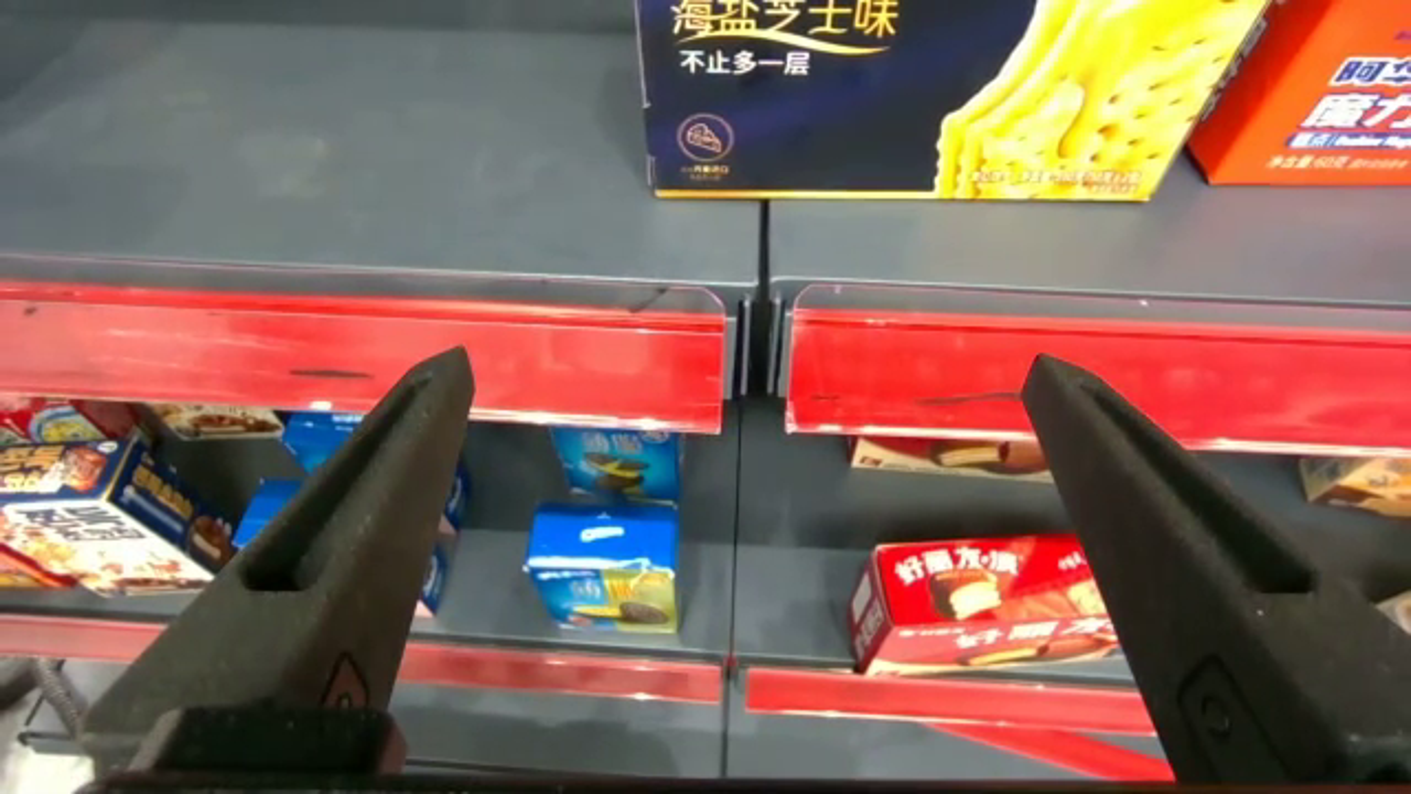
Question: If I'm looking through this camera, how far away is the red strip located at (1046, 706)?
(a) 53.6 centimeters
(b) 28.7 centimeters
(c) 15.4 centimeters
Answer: (a) 53.6 centimeters

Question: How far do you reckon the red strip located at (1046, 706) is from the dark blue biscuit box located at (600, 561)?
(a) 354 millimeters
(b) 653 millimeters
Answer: (a) 354 millimeters

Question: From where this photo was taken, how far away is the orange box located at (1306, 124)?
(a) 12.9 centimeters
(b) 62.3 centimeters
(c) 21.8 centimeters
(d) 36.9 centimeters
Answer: (c) 21.8 centimeters

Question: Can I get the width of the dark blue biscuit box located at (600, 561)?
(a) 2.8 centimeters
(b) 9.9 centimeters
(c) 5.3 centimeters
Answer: (b) 9.9 centimeters

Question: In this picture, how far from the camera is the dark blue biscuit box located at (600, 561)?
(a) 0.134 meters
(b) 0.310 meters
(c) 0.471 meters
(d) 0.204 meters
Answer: (c) 0.471 meters

